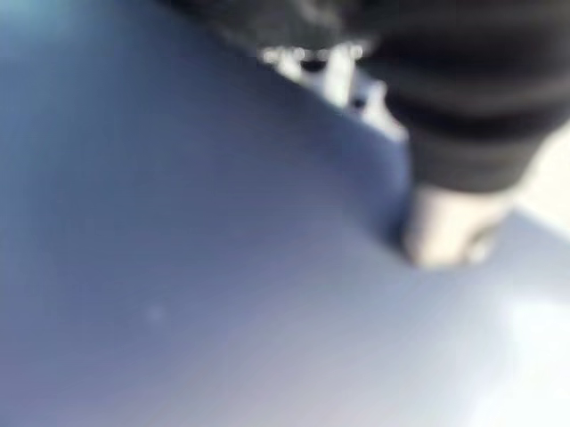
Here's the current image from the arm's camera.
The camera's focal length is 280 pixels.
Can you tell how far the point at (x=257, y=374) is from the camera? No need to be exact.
Relative to the camera, the point at (x=257, y=374) sits at a depth of 5 inches.
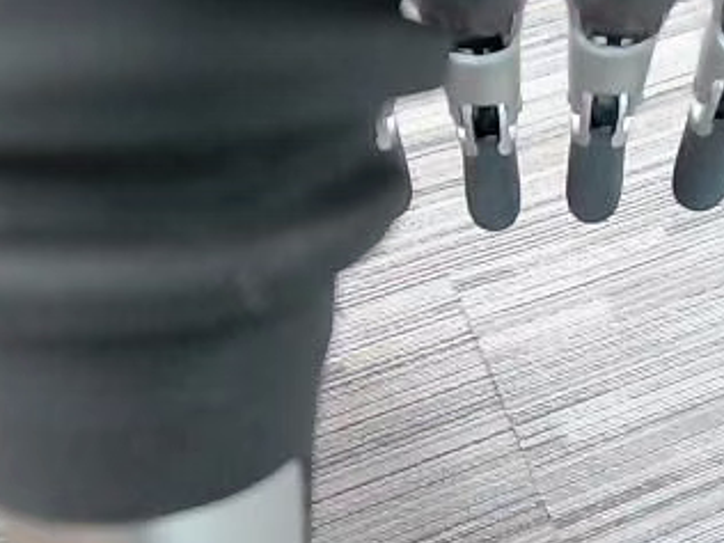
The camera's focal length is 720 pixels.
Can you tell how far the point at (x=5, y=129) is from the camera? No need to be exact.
Relative to the camera, the point at (x=5, y=129) sits at a depth of 2 inches.
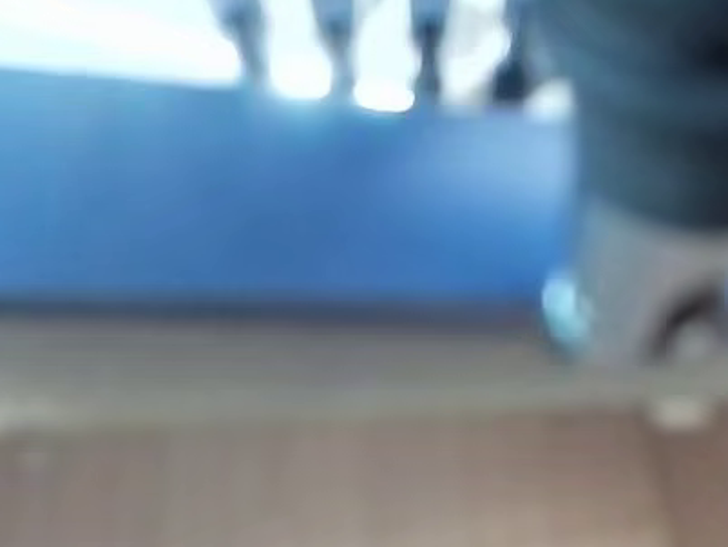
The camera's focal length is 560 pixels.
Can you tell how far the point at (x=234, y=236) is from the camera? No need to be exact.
Relative to the camera, the point at (x=234, y=236) sits at a depth of 5 inches.
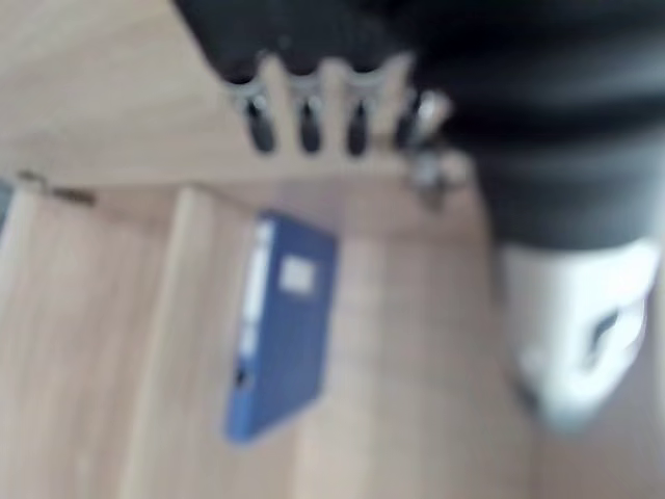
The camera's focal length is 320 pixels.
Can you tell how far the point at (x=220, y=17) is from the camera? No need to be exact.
Relative to the camera, the point at (x=220, y=17) sits at a depth of 3 inches.
